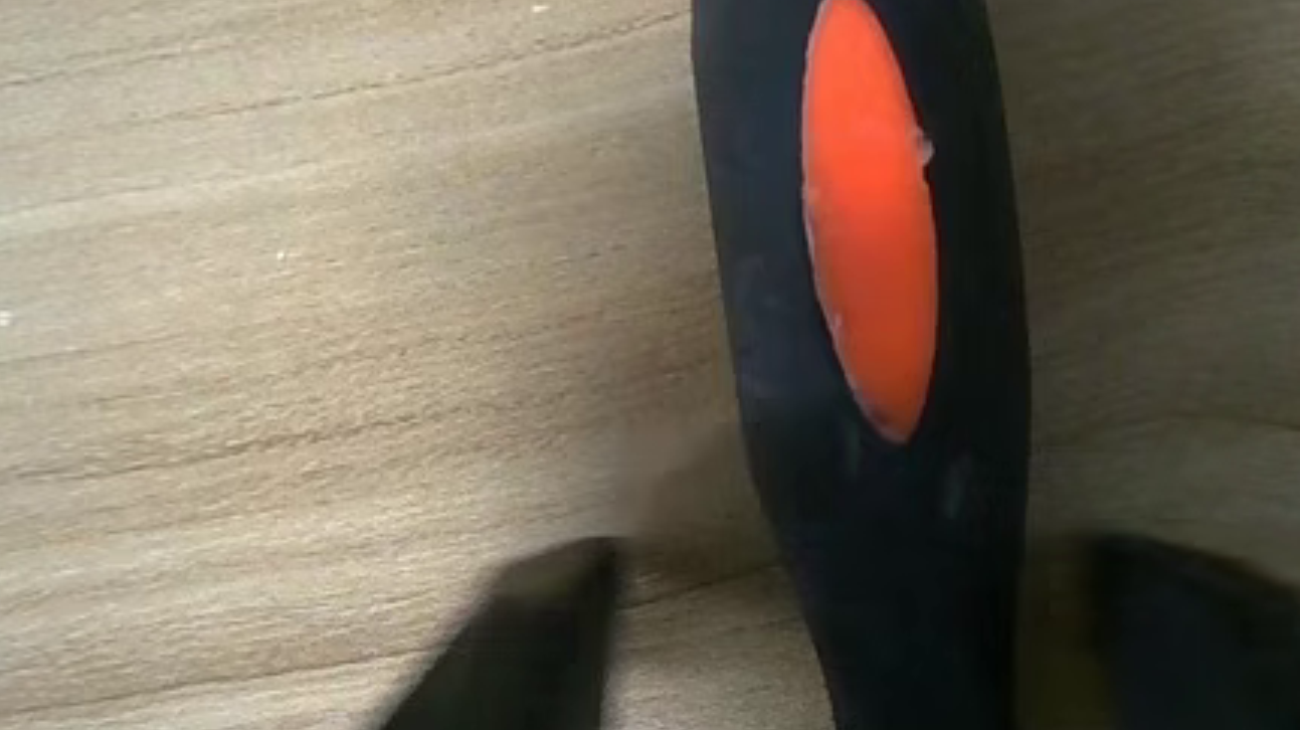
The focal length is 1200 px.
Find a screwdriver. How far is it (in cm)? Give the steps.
Location: (876, 351)
Endpoints: (754, 485), (1026, 453)
Size in pixels = sqrt((1026 - 754)^2 + (485 - 453)^2) = 274 px
Physical size: about 2.2 cm
Distance from the camera = focal length * physical size / size in pixels = 1200 * 2.2 / 274 = 9.6 cm
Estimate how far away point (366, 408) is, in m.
0.119
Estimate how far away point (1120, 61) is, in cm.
10.7
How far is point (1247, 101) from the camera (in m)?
0.107
